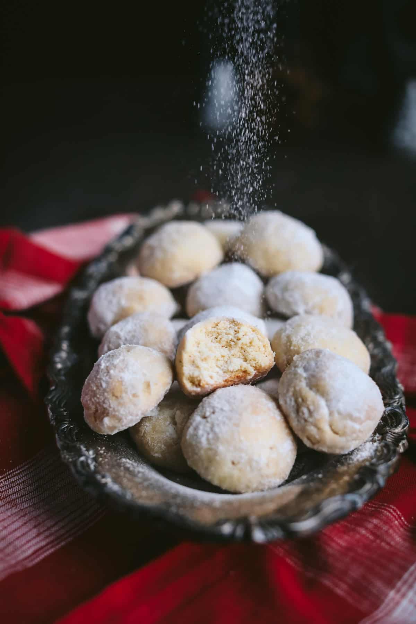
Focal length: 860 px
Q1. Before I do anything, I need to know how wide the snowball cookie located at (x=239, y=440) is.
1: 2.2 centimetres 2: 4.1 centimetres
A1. 2

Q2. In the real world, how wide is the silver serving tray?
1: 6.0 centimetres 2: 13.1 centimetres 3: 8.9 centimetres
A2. 2

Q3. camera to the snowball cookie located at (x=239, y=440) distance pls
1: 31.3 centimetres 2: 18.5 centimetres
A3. 1

